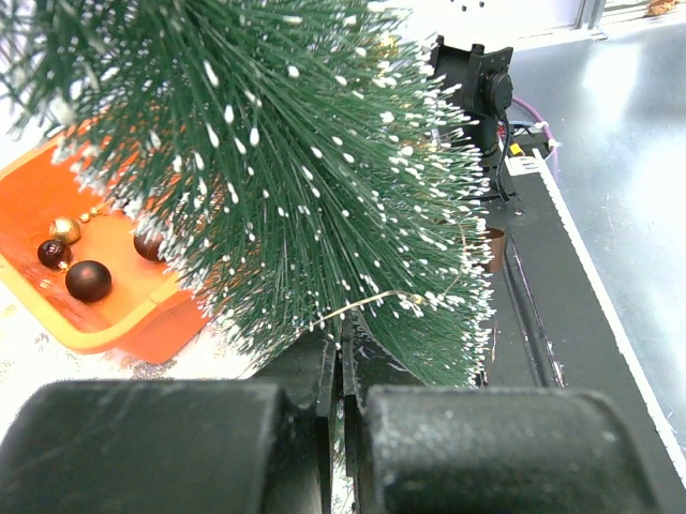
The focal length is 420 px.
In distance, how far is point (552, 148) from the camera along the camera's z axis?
0.54 metres

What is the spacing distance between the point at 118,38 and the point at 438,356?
0.12 meters

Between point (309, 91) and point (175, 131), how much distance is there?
0.098 feet

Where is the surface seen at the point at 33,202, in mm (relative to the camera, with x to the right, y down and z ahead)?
(-422, -79, 561)

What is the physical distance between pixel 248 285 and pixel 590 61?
0.75 m

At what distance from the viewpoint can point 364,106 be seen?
0.10 metres

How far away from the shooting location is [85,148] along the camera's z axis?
3.17 inches

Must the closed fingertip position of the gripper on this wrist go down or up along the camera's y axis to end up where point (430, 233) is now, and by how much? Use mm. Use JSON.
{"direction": "up", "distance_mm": 27}

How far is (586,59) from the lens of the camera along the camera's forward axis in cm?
65.5

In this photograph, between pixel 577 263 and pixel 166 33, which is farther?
pixel 577 263

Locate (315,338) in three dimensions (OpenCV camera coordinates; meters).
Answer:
(-0.008, 0.020, 0.110)

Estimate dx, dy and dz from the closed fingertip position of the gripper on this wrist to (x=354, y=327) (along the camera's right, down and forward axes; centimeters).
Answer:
(0.5, -0.1, -3.3)

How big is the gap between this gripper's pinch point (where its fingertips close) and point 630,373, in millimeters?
324

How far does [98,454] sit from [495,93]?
49.0 centimetres

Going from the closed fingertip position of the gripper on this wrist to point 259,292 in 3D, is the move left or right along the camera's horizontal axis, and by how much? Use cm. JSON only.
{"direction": "left", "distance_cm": 2.0}

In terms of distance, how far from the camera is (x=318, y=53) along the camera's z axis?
3.66 inches

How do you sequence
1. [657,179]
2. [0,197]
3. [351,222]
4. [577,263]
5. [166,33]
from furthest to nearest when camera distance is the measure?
[0,197] > [657,179] > [577,263] > [351,222] > [166,33]

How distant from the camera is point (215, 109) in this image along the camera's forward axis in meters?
0.09

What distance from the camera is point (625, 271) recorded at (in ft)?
1.35

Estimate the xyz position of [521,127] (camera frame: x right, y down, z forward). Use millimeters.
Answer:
(244, -184, 572)

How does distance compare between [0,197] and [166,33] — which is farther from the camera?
[0,197]

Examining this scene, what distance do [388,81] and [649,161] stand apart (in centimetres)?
53.2

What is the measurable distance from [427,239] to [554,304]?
336mm

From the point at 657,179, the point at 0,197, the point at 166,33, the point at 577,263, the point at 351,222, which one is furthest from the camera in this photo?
the point at 0,197

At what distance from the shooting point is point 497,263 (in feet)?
1.44

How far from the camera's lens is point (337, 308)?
11.1cm

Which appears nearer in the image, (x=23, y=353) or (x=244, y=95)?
(x=244, y=95)
